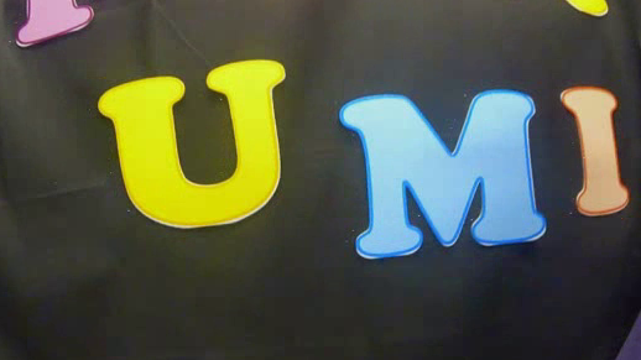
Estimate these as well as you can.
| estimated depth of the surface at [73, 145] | 596 mm |
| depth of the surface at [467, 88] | 683 mm |
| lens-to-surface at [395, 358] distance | 696 mm |
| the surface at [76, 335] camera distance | 589 mm |
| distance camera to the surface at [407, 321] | 695 mm |
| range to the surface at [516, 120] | 679 mm |
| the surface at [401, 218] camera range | 687 mm |
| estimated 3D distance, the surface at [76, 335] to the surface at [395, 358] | 614 mm |
